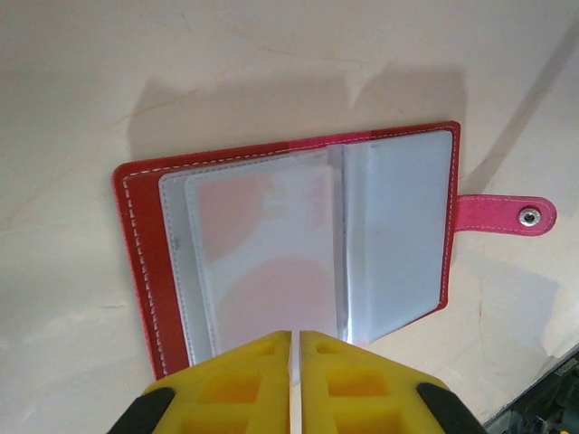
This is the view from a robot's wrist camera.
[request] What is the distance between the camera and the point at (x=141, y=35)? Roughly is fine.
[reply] 10 centimetres
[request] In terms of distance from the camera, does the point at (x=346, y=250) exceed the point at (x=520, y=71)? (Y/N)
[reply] N
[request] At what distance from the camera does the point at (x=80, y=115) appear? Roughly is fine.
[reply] 9 centimetres
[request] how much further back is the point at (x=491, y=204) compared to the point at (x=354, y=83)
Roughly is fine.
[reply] 5 centimetres
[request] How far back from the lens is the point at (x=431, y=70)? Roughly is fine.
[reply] 16 centimetres
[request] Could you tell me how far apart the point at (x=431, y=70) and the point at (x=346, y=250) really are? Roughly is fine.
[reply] 9 centimetres
